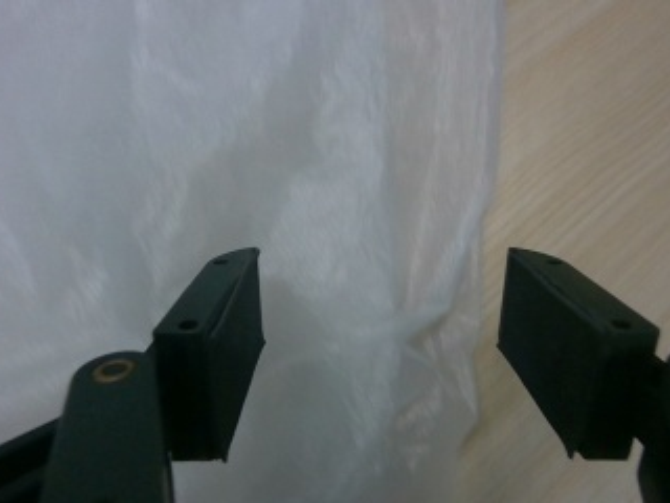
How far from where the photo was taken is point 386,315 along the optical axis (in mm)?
118

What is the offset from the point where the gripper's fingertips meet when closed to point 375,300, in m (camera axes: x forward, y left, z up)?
(0.006, 0.002, -0.005)

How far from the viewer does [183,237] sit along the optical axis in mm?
127

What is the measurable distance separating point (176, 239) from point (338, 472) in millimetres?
74

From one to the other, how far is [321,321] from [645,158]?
0.357 ft

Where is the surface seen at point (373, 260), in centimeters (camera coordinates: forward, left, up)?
(12.3, -1.1, -0.3)

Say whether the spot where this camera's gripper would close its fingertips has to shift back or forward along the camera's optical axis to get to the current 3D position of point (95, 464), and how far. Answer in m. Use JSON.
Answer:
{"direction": "back", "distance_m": 0.061}

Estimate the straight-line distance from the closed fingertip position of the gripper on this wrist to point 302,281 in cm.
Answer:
2.2

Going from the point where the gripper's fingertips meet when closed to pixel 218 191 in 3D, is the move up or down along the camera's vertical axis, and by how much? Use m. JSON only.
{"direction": "up", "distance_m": 0.025}

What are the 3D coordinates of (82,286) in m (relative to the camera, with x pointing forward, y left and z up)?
(0.122, 0.067, -0.009)

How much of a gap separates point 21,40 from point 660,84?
8.20 inches

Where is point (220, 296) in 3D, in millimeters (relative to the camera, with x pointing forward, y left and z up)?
(80, 20, -8)

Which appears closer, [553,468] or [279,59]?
[553,468]

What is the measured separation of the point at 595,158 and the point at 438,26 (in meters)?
0.067

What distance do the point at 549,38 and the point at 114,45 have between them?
0.144 metres

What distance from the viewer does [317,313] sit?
0.119 m

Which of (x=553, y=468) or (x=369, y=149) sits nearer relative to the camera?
(x=553, y=468)

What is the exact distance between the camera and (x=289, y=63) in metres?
0.147

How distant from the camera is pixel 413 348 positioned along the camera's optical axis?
0.115m

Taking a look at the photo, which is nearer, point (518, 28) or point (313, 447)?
point (313, 447)

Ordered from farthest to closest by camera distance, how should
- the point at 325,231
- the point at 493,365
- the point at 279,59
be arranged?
1. the point at 279,59
2. the point at 325,231
3. the point at 493,365

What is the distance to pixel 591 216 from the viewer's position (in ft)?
0.417

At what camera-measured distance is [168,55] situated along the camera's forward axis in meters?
0.148

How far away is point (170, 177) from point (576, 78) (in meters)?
0.131

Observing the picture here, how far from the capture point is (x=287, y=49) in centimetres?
14.9

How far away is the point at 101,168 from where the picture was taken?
0.134 m

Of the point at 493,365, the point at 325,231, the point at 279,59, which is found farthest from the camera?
the point at 279,59
